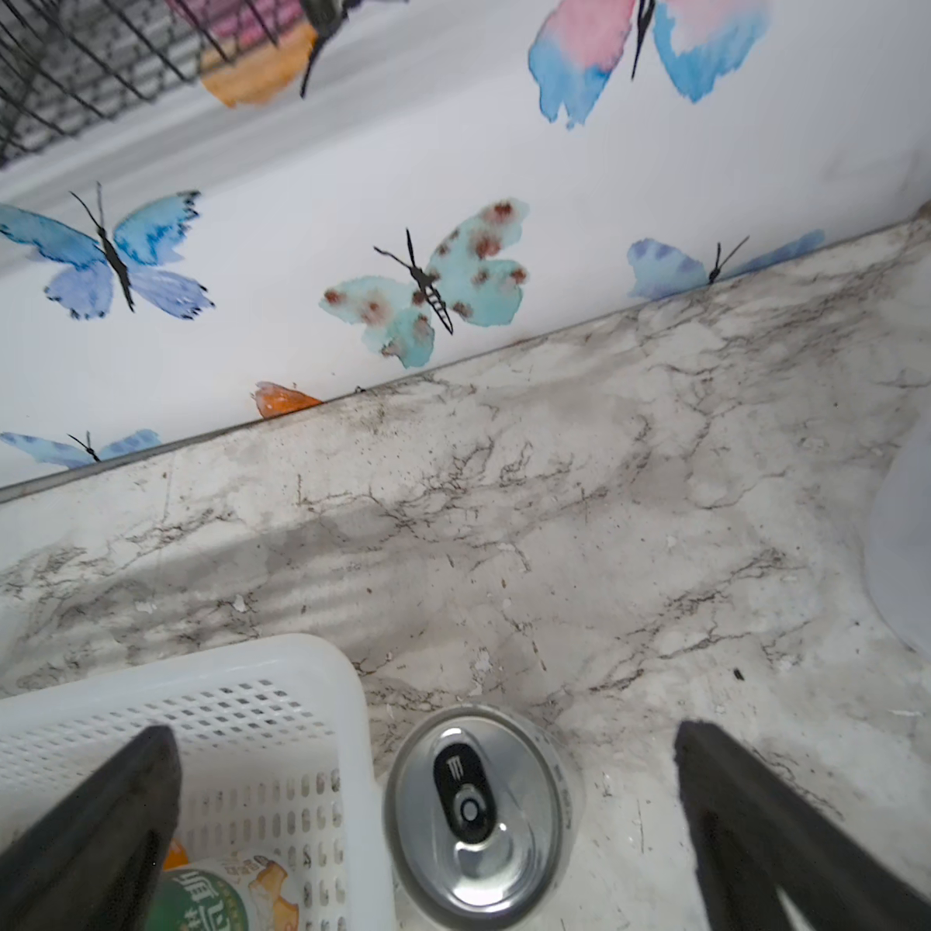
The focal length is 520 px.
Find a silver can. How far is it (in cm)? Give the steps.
Pixel: (481, 803)
Edges: (384, 799), (571, 839)
Span in the image = sqrt((571 - 384)**2 + (839 - 799)**2) = 191 px
Actual span ~ 5.5 cm
Distance from the camera = focal length * actual span / span in the image = 520 * 5.5 / 191 = 15.0 cm
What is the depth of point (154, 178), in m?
0.30
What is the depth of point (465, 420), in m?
0.39
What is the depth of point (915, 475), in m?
0.20
